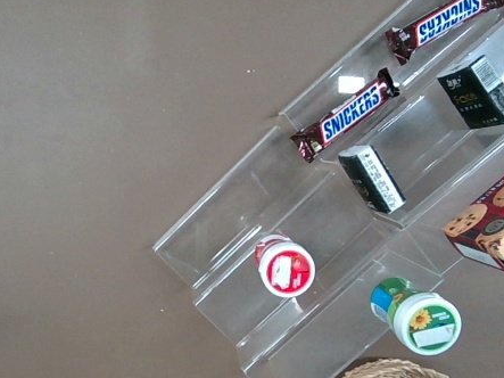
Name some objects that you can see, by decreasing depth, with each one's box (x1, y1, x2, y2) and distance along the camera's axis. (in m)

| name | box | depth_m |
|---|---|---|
| brown wrapped chocolate bar | [291, 68, 399, 163] | 0.510 |
| small black box | [338, 145, 406, 214] | 0.418 |
| white tub with sunflower | [371, 278, 462, 355] | 0.373 |

